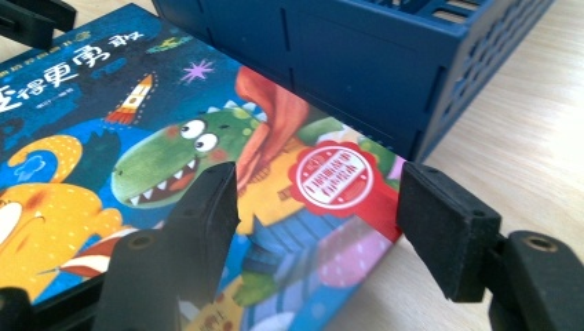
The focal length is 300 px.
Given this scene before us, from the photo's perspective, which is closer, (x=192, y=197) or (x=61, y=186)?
(x=192, y=197)

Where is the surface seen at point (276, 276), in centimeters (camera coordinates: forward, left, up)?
(9.8, 0.5, -3.7)

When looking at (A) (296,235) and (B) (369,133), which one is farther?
(B) (369,133)

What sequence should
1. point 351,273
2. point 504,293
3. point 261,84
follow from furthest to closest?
1. point 261,84
2. point 351,273
3. point 504,293

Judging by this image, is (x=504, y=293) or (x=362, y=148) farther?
(x=362, y=148)

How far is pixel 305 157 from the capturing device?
11.7cm

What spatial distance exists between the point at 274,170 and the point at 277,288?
42mm

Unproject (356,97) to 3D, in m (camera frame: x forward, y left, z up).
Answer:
(0.156, -0.034, 0.035)

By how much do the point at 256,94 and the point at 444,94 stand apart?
0.090 m

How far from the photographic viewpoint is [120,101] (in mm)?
173

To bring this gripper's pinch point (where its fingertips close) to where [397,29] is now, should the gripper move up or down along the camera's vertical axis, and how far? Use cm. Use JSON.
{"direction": "up", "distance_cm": 5.9}

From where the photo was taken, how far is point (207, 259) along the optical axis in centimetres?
6.9

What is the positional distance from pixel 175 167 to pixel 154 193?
17mm

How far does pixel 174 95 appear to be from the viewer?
0.555ft

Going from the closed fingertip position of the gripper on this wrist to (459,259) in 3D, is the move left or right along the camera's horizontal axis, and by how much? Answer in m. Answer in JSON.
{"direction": "right", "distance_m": 0.030}

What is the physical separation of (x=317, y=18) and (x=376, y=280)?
12.6cm

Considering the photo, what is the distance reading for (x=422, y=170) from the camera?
8.7 cm

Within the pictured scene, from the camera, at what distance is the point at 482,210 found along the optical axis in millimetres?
67

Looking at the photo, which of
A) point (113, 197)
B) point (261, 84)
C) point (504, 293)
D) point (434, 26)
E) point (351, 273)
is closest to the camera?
point (504, 293)

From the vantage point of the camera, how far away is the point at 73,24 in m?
0.253

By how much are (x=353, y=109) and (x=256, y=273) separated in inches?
4.08

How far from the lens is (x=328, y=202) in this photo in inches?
3.89

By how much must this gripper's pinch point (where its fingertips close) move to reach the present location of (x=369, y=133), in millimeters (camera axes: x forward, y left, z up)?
(54, -35, 24)

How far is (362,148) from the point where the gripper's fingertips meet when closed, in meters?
0.024

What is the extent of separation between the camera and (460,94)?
0.554 feet

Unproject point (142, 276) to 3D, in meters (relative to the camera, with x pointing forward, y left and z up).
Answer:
(0.054, 0.027, -0.020)
